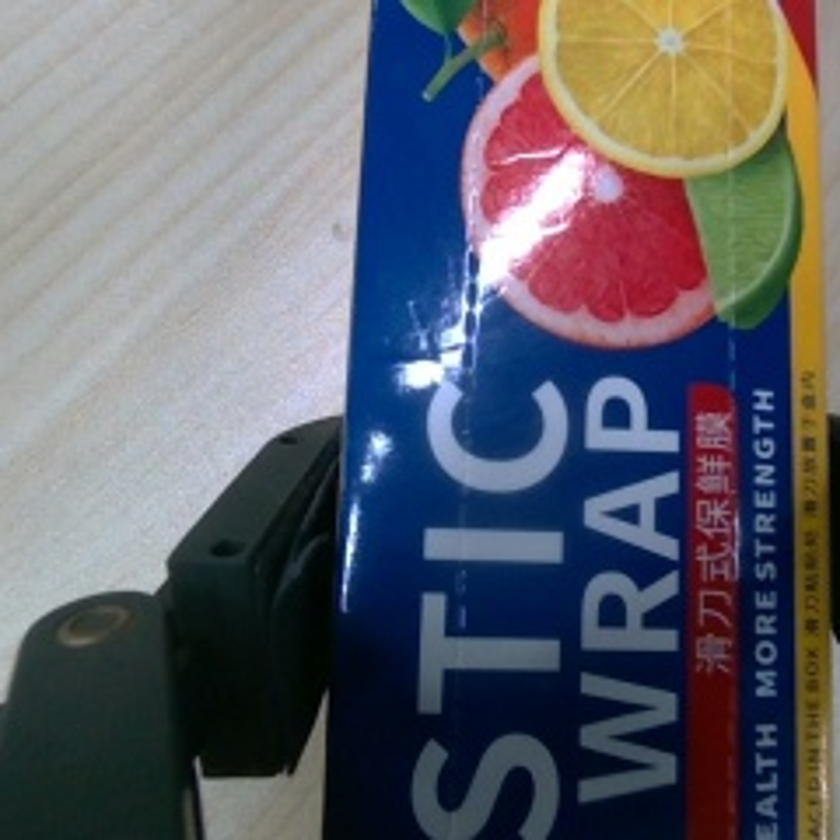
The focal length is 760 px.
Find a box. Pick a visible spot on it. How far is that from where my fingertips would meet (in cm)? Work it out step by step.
Where the fingertips would meet: at (576, 470), depth ≈ 11.4 cm
Box: at (579, 680), depth ≈ 6.4 cm
Ahead = object depth − fingertip depth = 6.4 − 11.4 = -5.0 cm
Right of the fingertips ≈ -0.4 cm
Down from the fingertips ≈ 1.5 cm
Distance = √(ahead² + right² + down²) = √((-5.0)² + (-0.4)² + 1.5²) = 5.2 cm
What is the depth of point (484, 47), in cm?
7.4
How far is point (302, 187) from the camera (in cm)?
13.2
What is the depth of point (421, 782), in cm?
6.2
